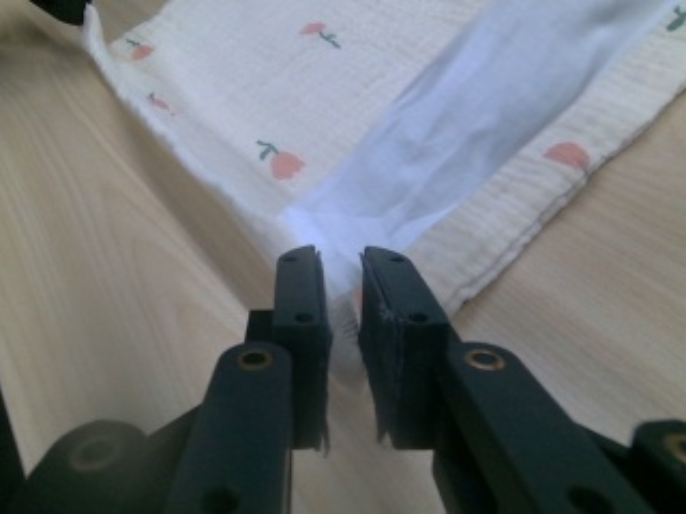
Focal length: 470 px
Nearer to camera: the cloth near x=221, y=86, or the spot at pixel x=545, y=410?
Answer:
The spot at pixel x=545, y=410
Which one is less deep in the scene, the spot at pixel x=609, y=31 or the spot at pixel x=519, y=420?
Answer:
The spot at pixel x=519, y=420
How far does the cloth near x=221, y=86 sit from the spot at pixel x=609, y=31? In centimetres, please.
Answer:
Around 18 cm
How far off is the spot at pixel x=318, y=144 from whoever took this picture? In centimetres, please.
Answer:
Around 20 cm
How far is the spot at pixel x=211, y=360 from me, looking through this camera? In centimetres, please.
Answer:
Around 15 cm
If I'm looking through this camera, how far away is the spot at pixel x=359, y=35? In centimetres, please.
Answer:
Around 24 cm
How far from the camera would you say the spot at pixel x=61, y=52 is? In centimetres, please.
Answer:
Around 29 cm
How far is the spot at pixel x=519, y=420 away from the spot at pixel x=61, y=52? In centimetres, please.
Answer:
Around 35 cm
